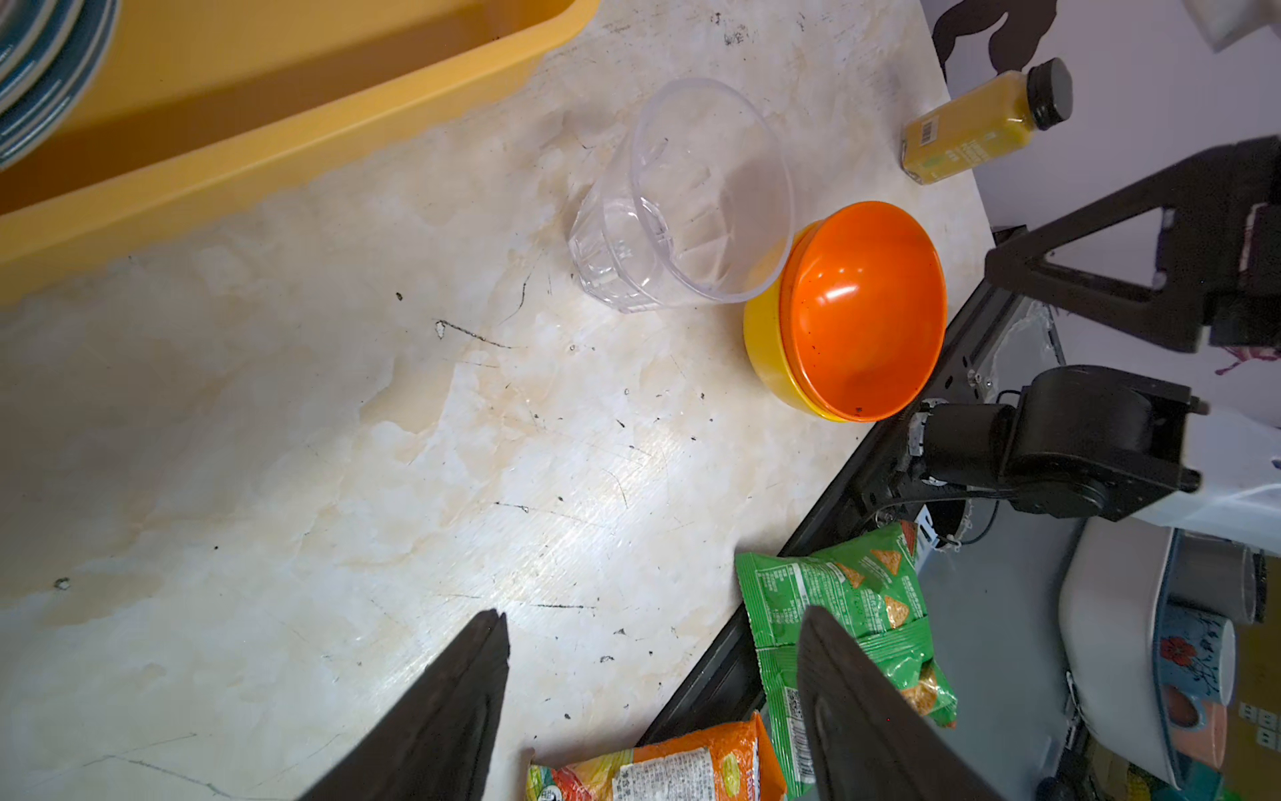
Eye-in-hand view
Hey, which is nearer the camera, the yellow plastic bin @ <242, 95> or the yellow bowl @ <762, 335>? The yellow plastic bin
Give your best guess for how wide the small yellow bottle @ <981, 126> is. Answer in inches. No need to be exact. About 2 in
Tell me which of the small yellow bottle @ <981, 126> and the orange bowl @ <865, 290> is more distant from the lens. The small yellow bottle
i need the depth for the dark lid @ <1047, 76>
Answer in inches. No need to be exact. About 12 in
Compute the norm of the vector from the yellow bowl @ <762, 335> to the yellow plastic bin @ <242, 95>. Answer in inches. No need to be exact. About 10 in
